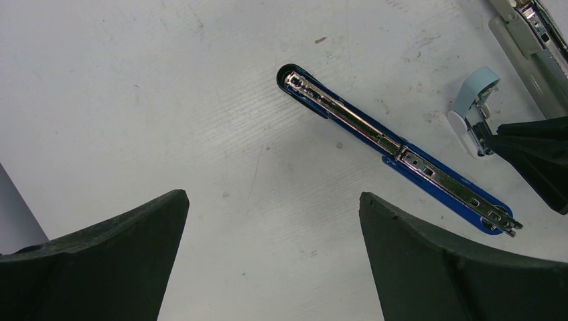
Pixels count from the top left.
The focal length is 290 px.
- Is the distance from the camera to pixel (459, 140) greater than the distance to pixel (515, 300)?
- Yes
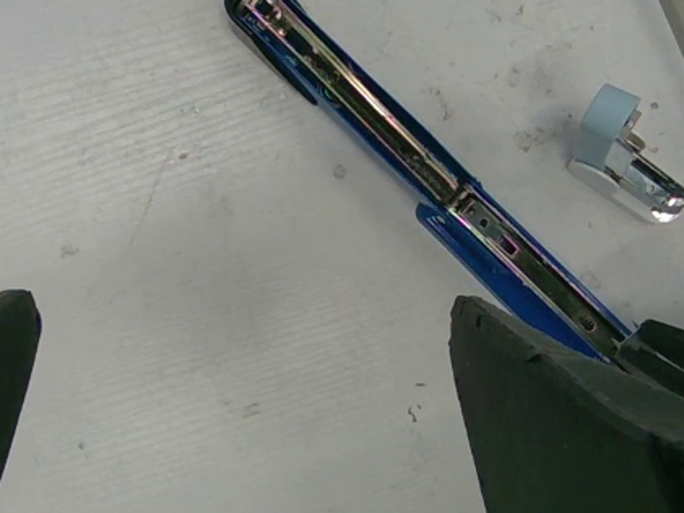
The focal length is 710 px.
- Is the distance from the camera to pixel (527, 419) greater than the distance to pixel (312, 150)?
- No
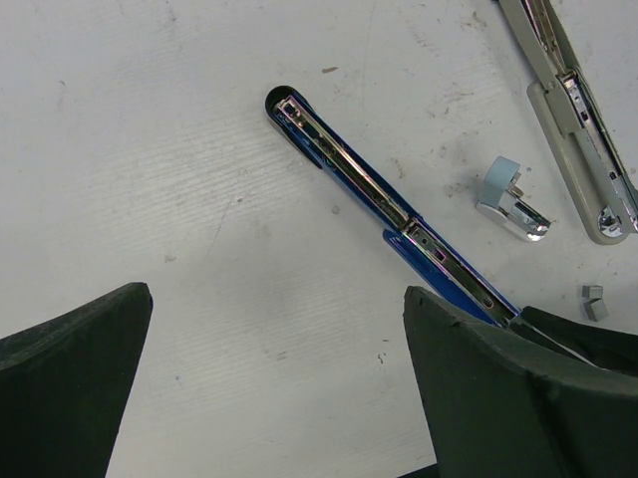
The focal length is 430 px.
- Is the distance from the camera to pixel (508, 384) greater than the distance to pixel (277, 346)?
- No
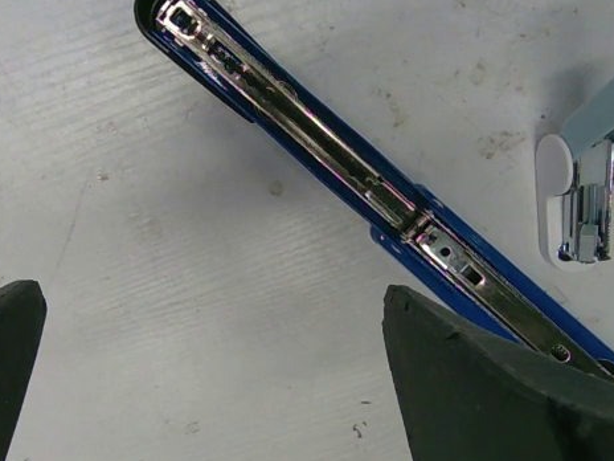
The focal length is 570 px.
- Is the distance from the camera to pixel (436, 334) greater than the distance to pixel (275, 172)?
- No
